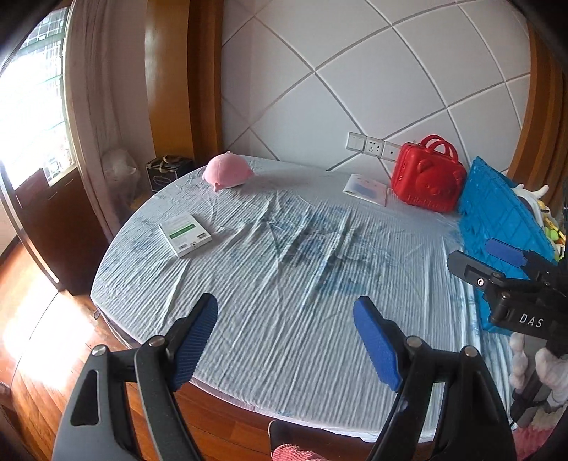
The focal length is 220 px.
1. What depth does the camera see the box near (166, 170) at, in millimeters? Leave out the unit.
923
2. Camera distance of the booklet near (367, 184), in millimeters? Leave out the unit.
837
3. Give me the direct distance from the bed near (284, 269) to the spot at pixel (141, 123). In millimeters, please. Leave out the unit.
1421
